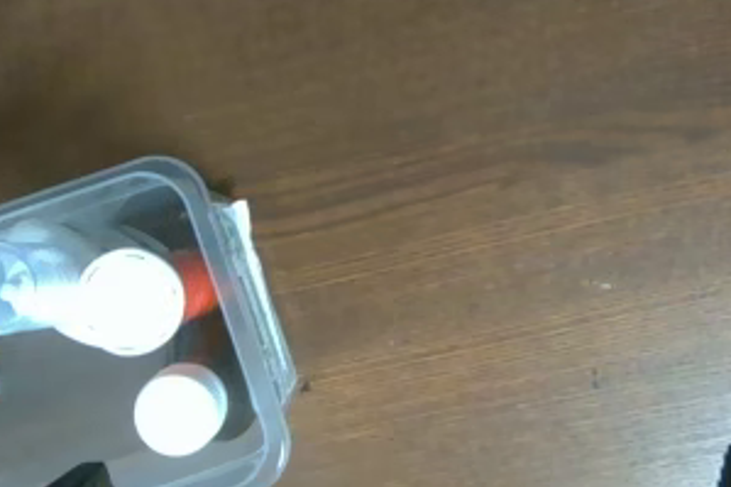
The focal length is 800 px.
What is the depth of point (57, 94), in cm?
40.0
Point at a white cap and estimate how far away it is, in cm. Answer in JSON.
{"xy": [179, 409], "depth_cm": 28.0}
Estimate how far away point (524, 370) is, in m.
0.388
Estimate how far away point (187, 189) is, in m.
0.294
